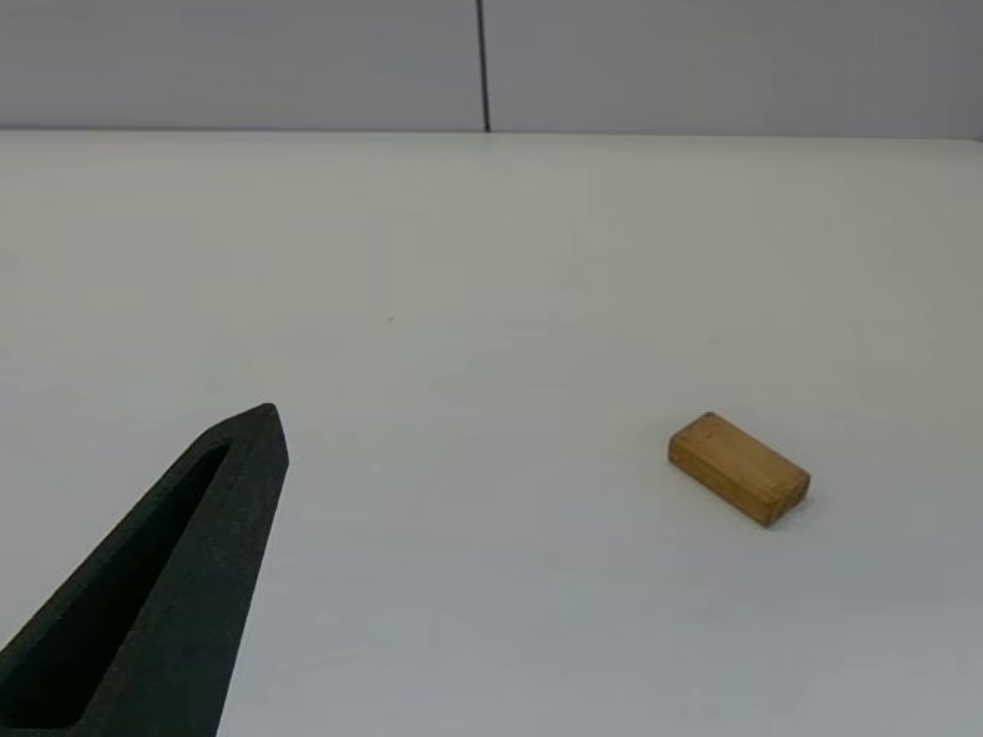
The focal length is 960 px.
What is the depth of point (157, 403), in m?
0.454
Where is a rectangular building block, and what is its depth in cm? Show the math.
Position in the image: (740, 470)
Edges: (682, 428), (795, 507)
Apparent size = sqrt((795 - 682)^2 + (507 - 428)^2) = 138 px
Physical size ≈ 5.9 cm
Depth = focal length * physical size / apparent size = 960 * 5.9 / 138 = 41.0 cm
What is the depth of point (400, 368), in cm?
47.2
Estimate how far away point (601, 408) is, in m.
0.446
